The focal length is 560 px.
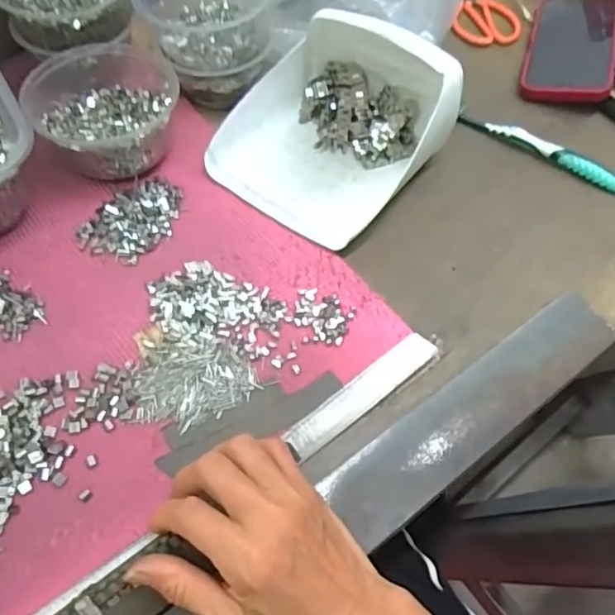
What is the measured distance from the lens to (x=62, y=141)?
0.412 meters

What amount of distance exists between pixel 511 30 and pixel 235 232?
0.386 metres

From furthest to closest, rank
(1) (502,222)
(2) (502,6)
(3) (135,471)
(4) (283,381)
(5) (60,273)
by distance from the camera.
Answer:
1. (2) (502,6)
2. (1) (502,222)
3. (5) (60,273)
4. (4) (283,381)
5. (3) (135,471)

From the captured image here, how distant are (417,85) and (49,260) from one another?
12.87 inches

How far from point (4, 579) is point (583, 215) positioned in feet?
1.578

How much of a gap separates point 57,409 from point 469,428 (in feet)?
0.864

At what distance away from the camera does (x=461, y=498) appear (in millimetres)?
874

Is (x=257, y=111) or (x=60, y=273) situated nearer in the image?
(x=60, y=273)

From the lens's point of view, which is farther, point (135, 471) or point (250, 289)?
point (250, 289)

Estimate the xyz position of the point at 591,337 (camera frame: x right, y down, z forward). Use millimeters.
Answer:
(204, 22, 406)

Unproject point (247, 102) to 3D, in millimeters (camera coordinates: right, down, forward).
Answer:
(-50, -172, 474)

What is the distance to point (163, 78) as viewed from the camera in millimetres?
449

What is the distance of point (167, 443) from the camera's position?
1.155 feet

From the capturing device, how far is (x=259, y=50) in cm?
50.4

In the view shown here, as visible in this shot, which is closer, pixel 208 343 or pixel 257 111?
pixel 208 343

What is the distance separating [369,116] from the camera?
492 millimetres

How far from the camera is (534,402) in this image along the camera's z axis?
0.377 meters

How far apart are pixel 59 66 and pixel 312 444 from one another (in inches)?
14.34

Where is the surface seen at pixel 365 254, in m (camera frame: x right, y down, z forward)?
(0.045, -0.041, 0.432)

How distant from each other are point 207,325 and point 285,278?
0.221 ft

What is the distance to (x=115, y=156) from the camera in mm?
423

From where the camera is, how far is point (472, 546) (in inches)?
29.91

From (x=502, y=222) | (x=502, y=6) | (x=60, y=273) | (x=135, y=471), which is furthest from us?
(x=502, y=6)
